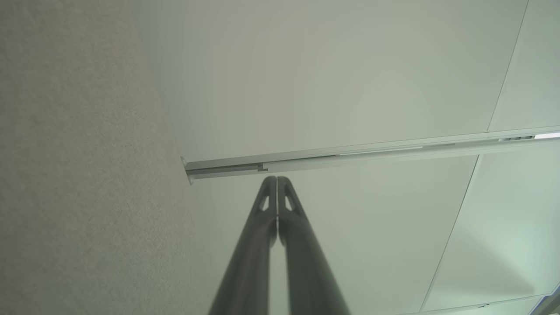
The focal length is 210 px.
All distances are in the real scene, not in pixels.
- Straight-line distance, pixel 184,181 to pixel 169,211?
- 8.1 centimeters
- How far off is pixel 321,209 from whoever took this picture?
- 80.7 centimeters
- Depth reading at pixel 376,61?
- 58.5 centimeters
